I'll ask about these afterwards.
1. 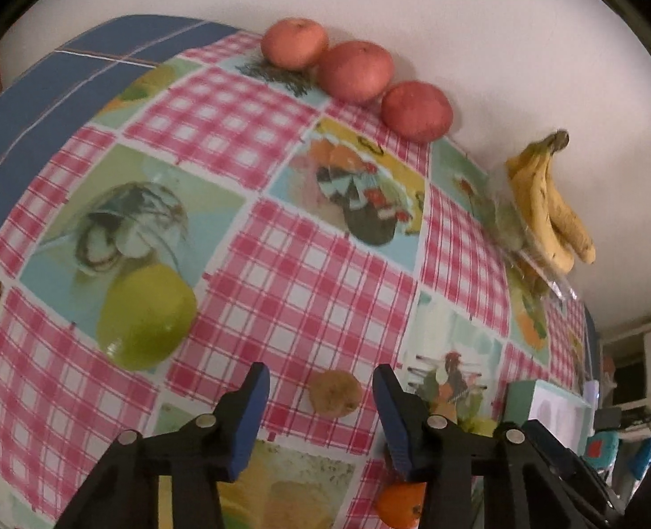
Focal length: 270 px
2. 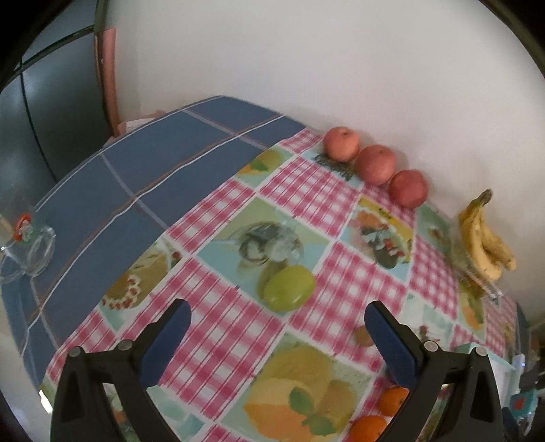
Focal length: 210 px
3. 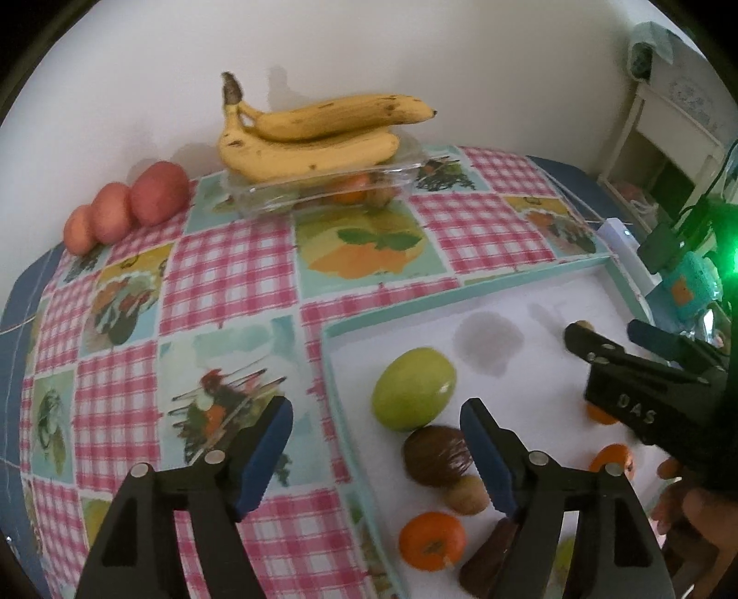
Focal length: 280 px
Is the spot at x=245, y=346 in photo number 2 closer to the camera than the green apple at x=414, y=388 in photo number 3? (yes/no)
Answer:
no
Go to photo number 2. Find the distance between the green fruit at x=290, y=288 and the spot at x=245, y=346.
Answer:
6.7 centimeters
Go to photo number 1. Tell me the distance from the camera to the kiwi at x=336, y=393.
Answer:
11.6 centimeters
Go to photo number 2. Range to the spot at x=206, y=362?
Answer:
15.3 centimeters
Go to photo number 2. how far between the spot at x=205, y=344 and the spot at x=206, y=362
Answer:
1.7 centimeters
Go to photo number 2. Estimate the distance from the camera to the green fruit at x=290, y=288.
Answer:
17.7 centimeters
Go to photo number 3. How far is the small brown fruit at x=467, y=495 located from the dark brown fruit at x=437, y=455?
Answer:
2.9 centimeters
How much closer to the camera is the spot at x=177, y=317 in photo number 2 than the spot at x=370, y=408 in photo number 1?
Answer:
5.1 centimeters
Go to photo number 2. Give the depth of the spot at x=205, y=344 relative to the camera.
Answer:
16.2 centimeters
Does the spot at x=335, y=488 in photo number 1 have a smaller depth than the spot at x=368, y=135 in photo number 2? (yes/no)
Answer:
yes
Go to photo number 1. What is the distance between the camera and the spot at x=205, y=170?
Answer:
15.1 centimeters
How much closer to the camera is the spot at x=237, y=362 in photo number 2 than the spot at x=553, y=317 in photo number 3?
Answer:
3.6 centimeters
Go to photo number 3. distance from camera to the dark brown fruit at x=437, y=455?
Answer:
11.9 centimeters
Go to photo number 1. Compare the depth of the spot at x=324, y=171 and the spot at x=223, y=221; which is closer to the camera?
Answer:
the spot at x=223, y=221
